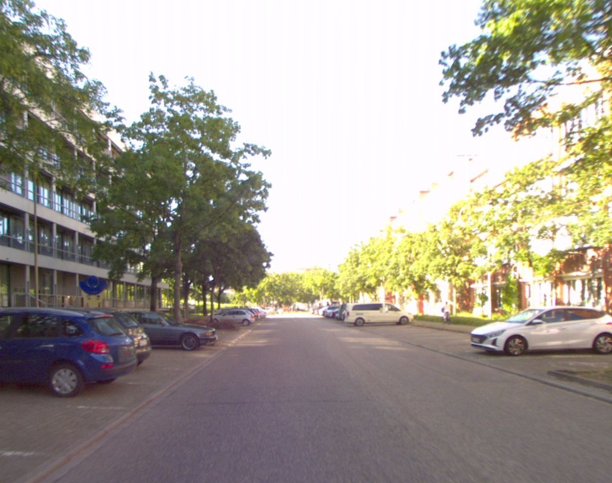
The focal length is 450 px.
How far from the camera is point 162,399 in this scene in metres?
7.95

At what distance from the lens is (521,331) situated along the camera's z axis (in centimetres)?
1342

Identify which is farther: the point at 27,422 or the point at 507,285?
the point at 507,285

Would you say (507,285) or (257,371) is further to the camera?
(507,285)

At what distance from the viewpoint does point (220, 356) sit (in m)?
15.1

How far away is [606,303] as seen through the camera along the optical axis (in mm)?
26337

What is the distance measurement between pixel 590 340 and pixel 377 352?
243 inches

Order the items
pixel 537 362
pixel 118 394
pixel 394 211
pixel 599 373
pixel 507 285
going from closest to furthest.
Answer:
pixel 118 394
pixel 599 373
pixel 537 362
pixel 507 285
pixel 394 211

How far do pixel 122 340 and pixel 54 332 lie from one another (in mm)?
1201

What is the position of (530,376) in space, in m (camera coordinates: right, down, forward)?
(5.09, 3.12, 10.40)

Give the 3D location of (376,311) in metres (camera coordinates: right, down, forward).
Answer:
(5.37, 5.62, 35.49)

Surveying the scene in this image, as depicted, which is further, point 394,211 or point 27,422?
point 394,211

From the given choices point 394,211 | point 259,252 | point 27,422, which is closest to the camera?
point 27,422

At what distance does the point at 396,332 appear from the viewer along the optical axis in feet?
86.2

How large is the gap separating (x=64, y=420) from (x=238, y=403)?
2.73m

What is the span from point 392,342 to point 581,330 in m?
7.83

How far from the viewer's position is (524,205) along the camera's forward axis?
23479 mm

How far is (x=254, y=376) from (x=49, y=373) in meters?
4.74

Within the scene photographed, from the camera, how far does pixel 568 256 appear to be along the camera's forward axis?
28580 millimetres

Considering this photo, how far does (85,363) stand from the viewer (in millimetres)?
7065

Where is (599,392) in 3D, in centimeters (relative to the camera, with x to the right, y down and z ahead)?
(527, 276, 824)

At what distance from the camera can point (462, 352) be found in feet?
50.8

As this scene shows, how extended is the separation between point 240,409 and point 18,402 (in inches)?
155
